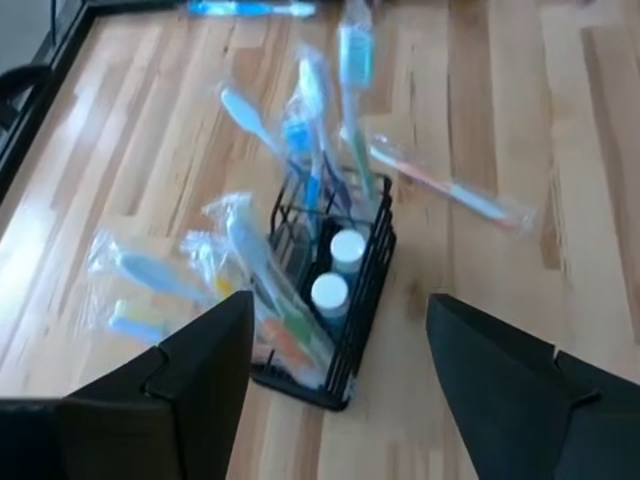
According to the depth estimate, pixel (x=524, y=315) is 34 centimetres from the camera.
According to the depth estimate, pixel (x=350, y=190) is 29 centimetres from the camera.
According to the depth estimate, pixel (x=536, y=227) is 37 centimetres from the camera.
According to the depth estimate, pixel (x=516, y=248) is 37 centimetres from the camera.
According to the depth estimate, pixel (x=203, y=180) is 45 centimetres from the camera.
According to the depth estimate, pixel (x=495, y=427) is 8 centimetres from the camera.
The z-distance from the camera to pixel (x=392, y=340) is 35 centimetres.
